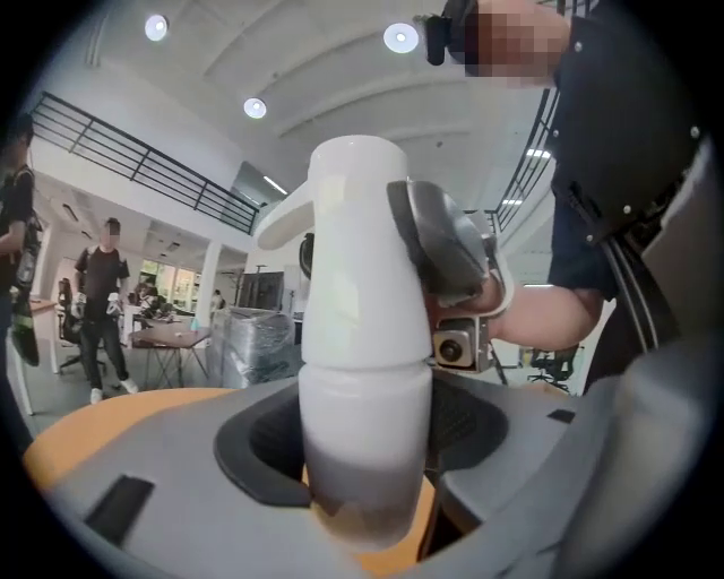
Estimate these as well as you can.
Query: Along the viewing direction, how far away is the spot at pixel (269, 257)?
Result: 179.3 in
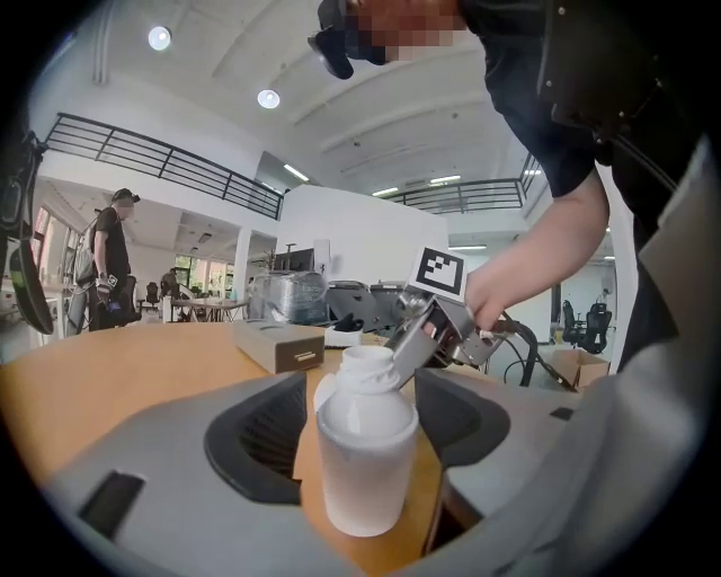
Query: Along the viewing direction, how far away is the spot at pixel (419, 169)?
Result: 287.1 in
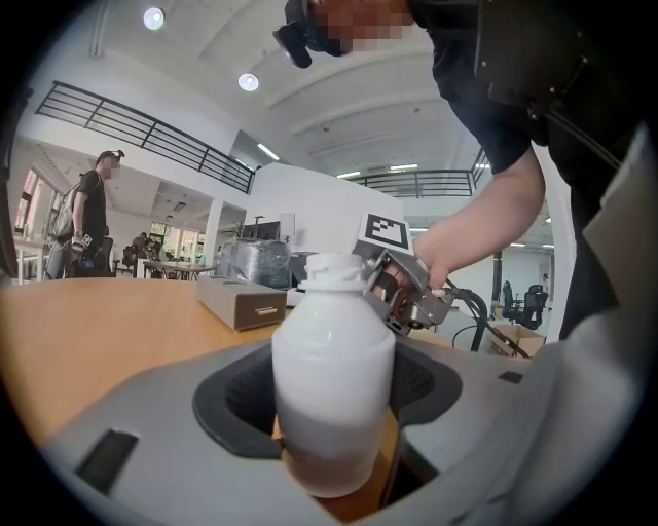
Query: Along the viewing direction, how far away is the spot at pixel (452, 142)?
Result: 176.7 in
